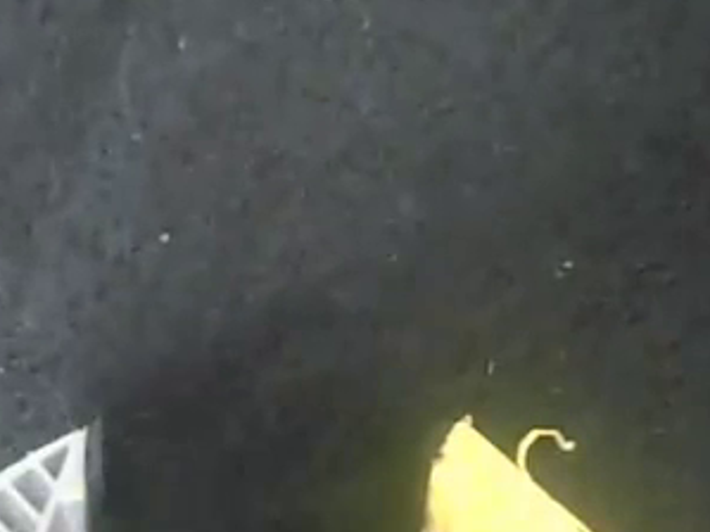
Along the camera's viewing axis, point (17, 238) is 116 millimetres out.
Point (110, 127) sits 116 millimetres from the camera.
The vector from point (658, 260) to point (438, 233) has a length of 26 millimetres.
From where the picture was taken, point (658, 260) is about 130 millimetres away.
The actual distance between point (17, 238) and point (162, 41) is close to 27 millimetres.
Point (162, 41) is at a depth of 115 millimetres.
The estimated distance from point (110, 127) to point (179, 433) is 36 millimetres.
